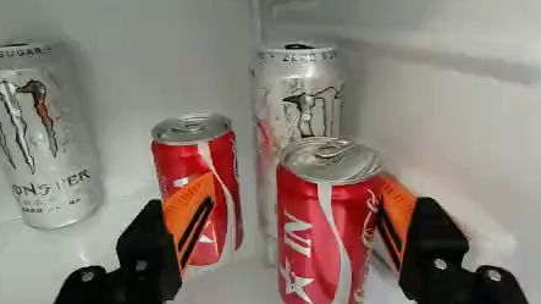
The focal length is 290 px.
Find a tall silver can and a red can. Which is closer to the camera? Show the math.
Tall silver can: at (22, 79), depth: about 20.7 cm
Red can: at (329, 177), depth: about 14.1 cm
Comparison: 14.1 < 20.7
Closer: red can
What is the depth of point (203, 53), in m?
0.317
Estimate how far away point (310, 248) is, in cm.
15.3
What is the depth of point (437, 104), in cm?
15.3
